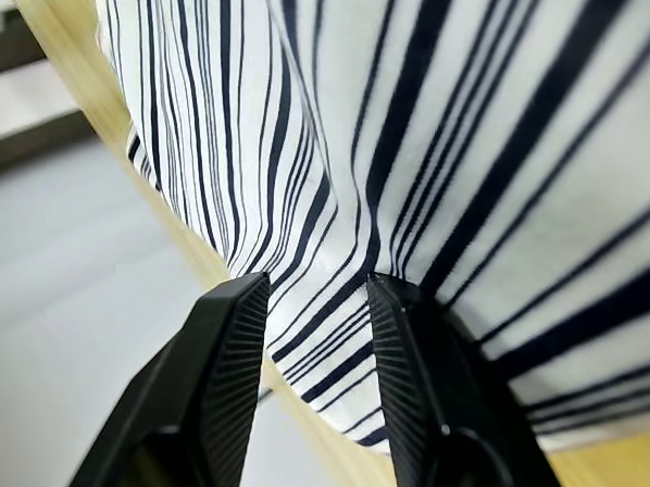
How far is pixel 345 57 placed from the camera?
6.6cm

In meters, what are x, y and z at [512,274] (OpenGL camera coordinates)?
(0.036, -0.006, -0.062)

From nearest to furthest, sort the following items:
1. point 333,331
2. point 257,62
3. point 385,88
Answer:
point 385,88 < point 257,62 < point 333,331

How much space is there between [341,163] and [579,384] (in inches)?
2.67

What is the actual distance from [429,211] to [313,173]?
0.042 m

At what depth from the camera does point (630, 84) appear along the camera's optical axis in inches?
1.46

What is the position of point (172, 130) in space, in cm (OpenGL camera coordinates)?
(-7.5, 5.5, -16.6)

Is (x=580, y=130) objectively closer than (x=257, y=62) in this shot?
Yes

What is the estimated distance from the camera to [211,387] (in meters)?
0.056

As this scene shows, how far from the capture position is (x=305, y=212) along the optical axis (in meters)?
0.112

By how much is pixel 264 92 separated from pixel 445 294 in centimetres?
7.5

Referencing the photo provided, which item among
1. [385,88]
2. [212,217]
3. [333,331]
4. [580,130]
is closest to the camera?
[580,130]

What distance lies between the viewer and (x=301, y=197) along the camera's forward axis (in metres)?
0.110

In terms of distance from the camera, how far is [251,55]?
0.309 ft

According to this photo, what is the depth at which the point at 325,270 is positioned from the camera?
11.7 centimetres

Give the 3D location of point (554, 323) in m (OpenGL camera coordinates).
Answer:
(0.042, -0.015, -0.060)

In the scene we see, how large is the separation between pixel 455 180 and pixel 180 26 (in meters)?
0.110

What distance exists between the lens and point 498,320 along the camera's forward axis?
68 mm

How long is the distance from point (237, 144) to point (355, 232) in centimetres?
6.2

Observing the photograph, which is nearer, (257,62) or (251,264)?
(257,62)

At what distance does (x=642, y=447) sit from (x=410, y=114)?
7.9 centimetres

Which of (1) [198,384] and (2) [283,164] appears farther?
(2) [283,164]

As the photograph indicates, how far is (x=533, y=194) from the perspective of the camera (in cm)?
5.2
